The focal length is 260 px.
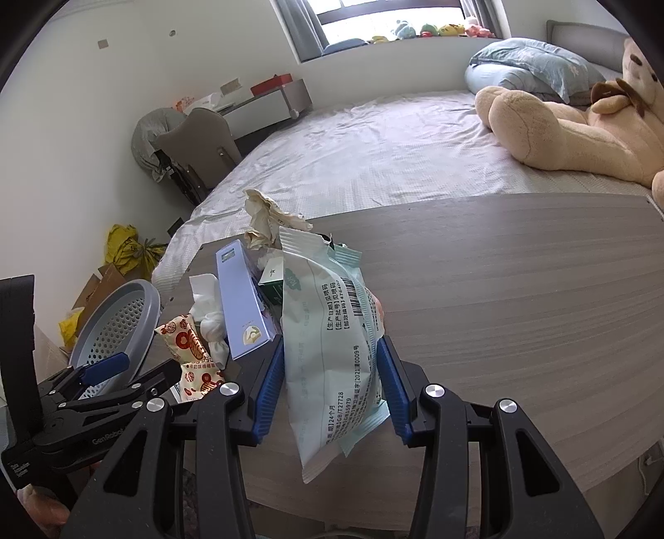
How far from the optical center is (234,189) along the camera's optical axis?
80.8 cm

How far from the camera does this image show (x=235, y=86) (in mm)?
1352

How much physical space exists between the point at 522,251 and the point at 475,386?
138 millimetres

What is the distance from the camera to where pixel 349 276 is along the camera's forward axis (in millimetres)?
118

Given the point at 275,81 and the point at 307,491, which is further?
the point at 275,81

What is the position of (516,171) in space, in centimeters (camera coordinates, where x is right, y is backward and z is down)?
(41.3, -42.5, -23.7)

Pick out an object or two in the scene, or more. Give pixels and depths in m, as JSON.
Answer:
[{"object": "pale green wipes packet", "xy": [328, 353], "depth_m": 0.103}]

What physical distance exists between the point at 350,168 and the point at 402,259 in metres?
0.474

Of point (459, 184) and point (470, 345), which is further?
point (459, 184)

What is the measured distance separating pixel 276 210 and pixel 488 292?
0.204 meters

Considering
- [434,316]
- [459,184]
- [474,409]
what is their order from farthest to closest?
[459,184]
[434,316]
[474,409]

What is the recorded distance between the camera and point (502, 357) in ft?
0.463

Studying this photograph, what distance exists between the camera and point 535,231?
197 mm

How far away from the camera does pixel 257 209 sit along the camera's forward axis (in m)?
0.246

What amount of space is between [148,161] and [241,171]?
866mm

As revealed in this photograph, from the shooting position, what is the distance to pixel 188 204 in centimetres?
165.2

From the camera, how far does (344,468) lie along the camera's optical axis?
12.7cm

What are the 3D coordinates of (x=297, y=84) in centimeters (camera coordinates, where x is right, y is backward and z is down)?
(-21.6, -124.2, -120.3)
